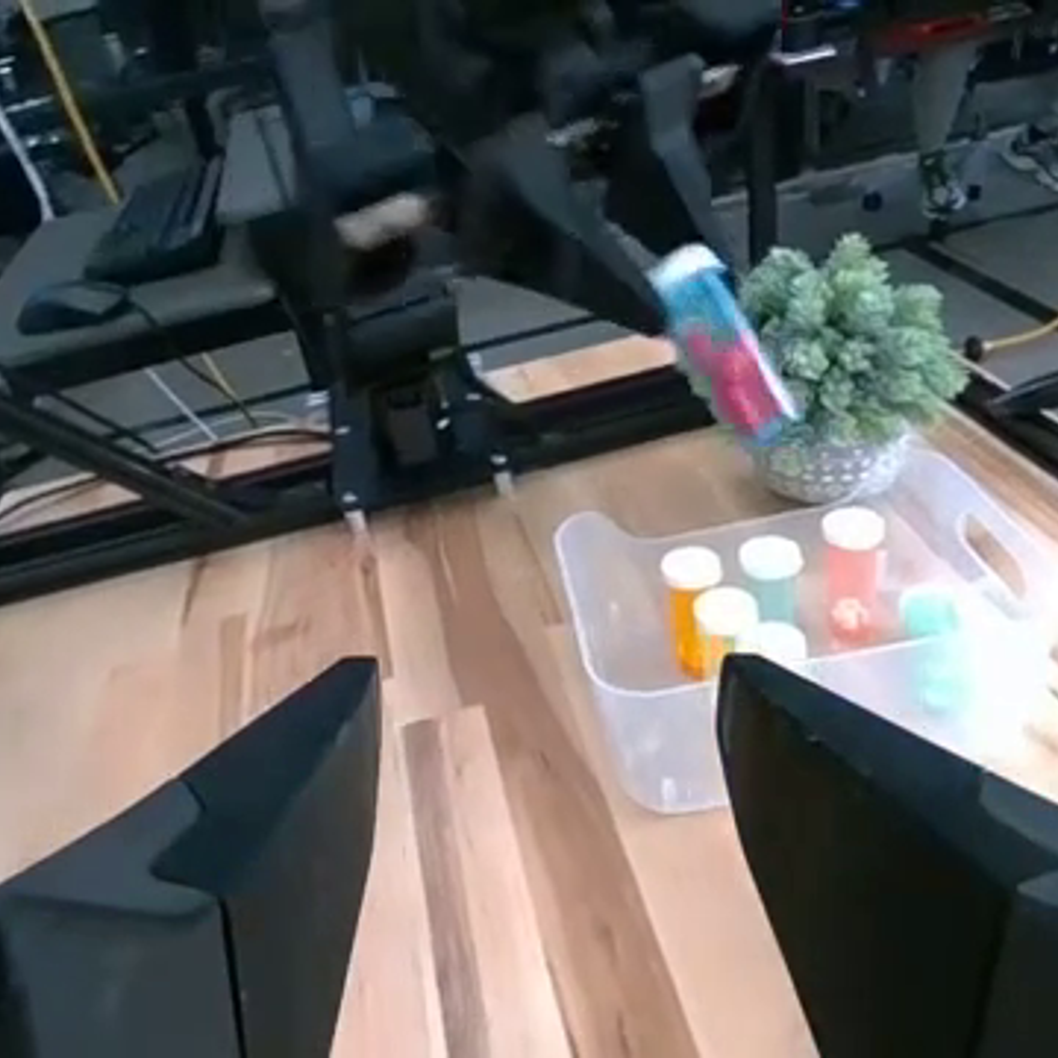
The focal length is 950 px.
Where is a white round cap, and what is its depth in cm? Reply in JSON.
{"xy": [768, 553], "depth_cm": 44.7}
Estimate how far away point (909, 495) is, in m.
0.525
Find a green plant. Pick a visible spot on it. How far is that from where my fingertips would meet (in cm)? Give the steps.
Where the fingertips would meet: pixel (566, 688), depth: about 10.9 cm
Green plant: pixel (853, 339), depth: about 51.0 cm
Forward = object depth - fingertip depth = 51.0 - 10.9 = 40.1 cm
Right of the fingertips: about 19.4 cm
Down from the fingertips: about -11.9 cm
Total distance = sqrt(forward^2 + right^2 + down^2) = sqrt(40.1^2 + 19.4^2 + (-11.9)^2) = 46.1 cm
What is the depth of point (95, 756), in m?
0.514
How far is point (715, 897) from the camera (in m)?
0.375
